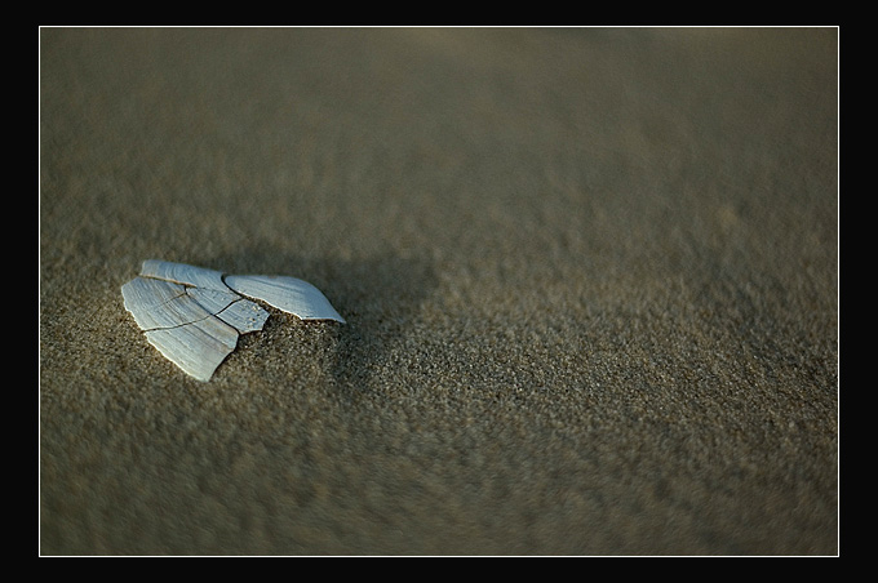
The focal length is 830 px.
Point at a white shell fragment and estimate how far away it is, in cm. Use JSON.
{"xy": [212, 311], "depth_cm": 19.6}
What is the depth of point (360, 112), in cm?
28.5
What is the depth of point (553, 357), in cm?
20.5
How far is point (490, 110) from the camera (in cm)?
29.1
